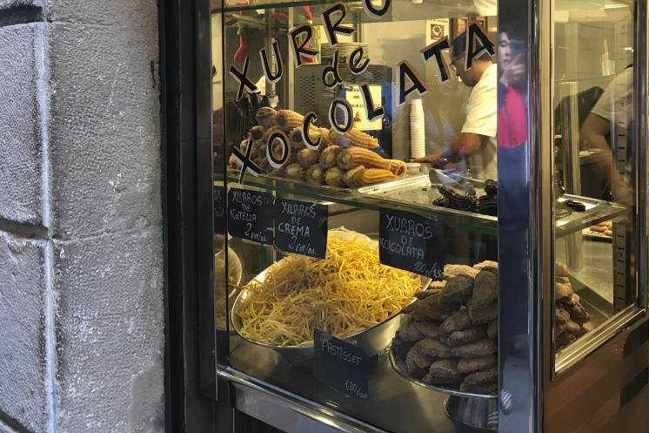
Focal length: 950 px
How far does the camera sit from the price tag at (412, 243)? 1.75 meters from the camera.
Can you measure the glass shelf at (438, 2) to the price tag at (412, 243)? The distance is about 0.45 meters.
Looking at this photo, what's the depth of the surface at (395, 164)? Its depth is about 1.87 meters.
Roughly how far is the surface at (152, 48) from the stainless steel tray at (360, 339) in the actual scene? Estimated: 0.73 meters.
